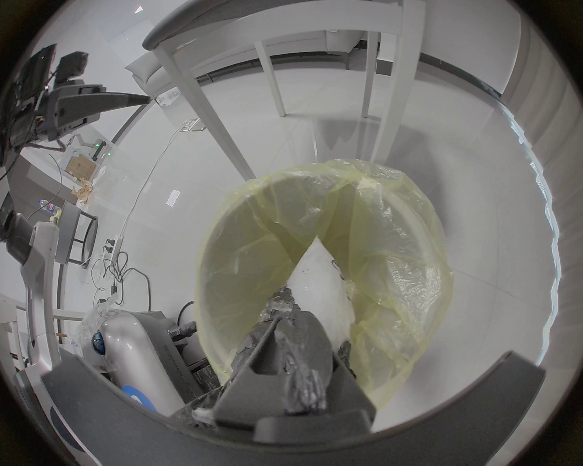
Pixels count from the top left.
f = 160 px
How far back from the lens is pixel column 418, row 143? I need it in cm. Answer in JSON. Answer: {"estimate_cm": 40.6}
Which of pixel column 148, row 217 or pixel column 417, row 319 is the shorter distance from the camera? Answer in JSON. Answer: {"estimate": "pixel column 417, row 319"}
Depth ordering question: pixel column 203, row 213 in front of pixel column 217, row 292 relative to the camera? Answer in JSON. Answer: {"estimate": false}
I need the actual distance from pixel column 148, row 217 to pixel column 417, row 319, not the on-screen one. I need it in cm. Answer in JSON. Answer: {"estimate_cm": 90.5}
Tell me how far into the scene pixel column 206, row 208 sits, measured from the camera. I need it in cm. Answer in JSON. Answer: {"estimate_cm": 49.5}
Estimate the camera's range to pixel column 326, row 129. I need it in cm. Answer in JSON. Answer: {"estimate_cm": 49.8}
